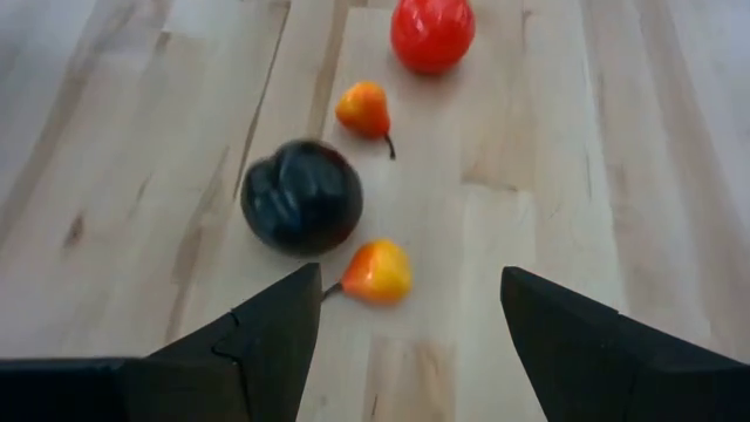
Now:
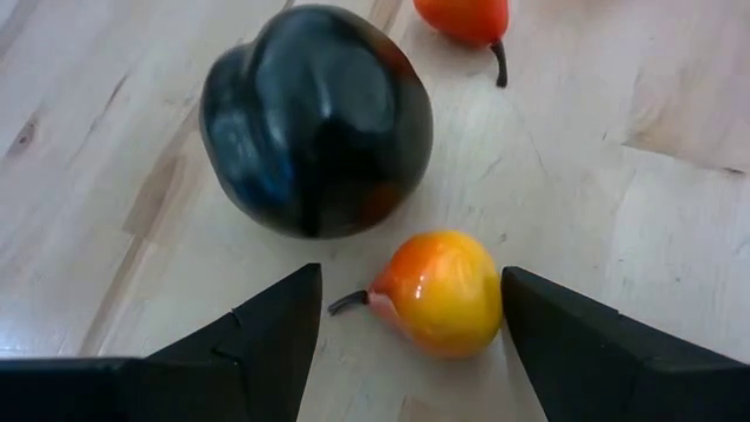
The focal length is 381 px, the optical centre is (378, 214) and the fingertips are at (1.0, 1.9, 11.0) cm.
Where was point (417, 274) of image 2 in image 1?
[368, 263]
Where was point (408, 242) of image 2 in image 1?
[359, 248]
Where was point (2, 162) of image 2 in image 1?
[62, 251]
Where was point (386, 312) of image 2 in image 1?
[353, 289]
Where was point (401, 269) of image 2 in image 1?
[358, 263]
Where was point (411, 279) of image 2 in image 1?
[365, 267]
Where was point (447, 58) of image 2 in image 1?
[360, 146]
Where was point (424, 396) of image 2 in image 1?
[380, 327]
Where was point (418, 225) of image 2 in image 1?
[363, 239]
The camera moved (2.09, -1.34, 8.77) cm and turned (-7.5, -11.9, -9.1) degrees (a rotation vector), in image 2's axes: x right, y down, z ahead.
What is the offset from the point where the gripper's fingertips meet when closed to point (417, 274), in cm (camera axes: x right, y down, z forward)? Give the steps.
Same point in image 1: (368, 263)
Lens distortion: small
Without the rotation = (368, 263) rotated by (7.5, 11.9, 9.1) degrees = (444, 217)
Parallax in y = 217 - 274 = -57 px
Pixels from centre = 217 - 214 = 3 px
Depth = (focal length × move down - pixels from centre × move ahead) / parallax = (381 × (-1.34) - 3 × 8.77) / (-57) = (-510.54 - 26.31) / (-57) = -536.85 / (-57) = 9.4 cm
Right of the camera = (x - centre x) × depth / focal length = (417 - 378) × 9.4 / 381 = 1.0 cm
Down from the camera = (y - centre y) × depth / focal length = (274 - 214) × 9.4 / 381 = 1.5 cm
From the fingertips = (right, down, depth) - fingertips = (1.0, 1.5, 9.4) - (1.0, 1.9, 11.0) = (0.0, -0.4, -1.6) cm
Between the fingers? yes
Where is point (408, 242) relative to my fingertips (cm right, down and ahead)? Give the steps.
Same point in image 1: (359, 248)
Lens distortion: small
Without the rotation = (359, 248) rotated by (7.5, 11.9, 9.1) degrees = (437, 201)
Parallax in y = 201 - 242 = -41 px
Pixels from centre = 201 - 214 = -13 px
Depth = (focal length × move down - pixels from centre × move ahead) / parallax = (381 × (-1.34) - (-13) × 8.77) / (-41) = (-510.54 - (-114.01)) / (-41) = -396.53 / (-41) = 9.7 cm
Right of the camera = (x - centre x) × depth / focal length = (408 - 378) × 9.7 / 381 = 0.8 cm
Down from the camera = (y - centre y) × depth / focal length = (242 - 214) × 9.7 / 381 = 0.7 cm
From the fingertips = (right, down, depth) - fingertips = (0.8, 0.7, 9.7) - (1.0, 1.9, 11.0) = (-0.2, -1.2, -1.3) cm
Between the fingers? maybe
